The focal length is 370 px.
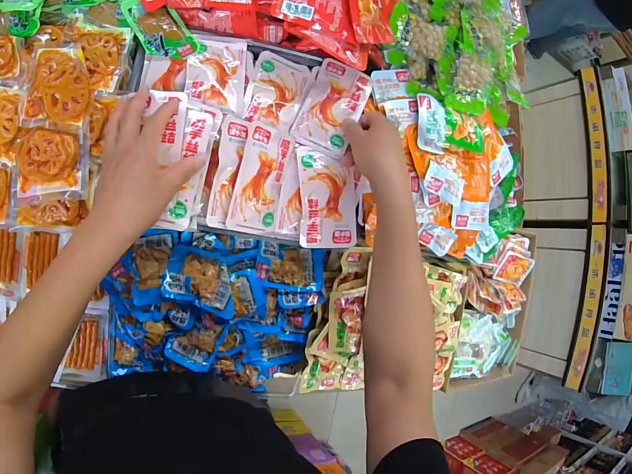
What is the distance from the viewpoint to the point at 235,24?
408 mm

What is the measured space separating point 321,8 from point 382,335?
14.97 inches

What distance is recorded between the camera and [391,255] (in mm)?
381

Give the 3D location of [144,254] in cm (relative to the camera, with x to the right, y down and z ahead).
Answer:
(-21.7, 2.5, 44.0)

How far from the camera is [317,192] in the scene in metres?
0.46

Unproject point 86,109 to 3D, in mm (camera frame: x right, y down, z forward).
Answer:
(-252, -142, 340)

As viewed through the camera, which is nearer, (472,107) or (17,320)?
(17,320)

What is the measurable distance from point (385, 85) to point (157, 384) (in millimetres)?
500

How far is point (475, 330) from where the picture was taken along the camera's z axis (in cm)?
74.2

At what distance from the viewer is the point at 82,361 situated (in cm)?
45.6

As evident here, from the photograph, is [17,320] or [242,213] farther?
[242,213]

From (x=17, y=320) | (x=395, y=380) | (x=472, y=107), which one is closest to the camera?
(x=17, y=320)

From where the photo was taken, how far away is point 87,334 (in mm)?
457

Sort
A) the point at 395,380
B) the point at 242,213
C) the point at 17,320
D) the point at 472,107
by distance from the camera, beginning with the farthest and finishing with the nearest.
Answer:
the point at 472,107 > the point at 242,213 > the point at 395,380 > the point at 17,320

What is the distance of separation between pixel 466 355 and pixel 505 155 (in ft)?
1.36

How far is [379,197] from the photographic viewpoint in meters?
0.39

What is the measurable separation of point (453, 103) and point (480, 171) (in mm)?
115

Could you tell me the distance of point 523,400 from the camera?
2337 millimetres

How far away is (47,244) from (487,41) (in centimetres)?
69.9

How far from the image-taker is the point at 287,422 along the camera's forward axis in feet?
4.46

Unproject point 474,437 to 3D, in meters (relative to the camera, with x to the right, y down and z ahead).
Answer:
(1.023, 1.219, 1.903)

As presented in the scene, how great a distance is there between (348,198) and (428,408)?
10.59 inches
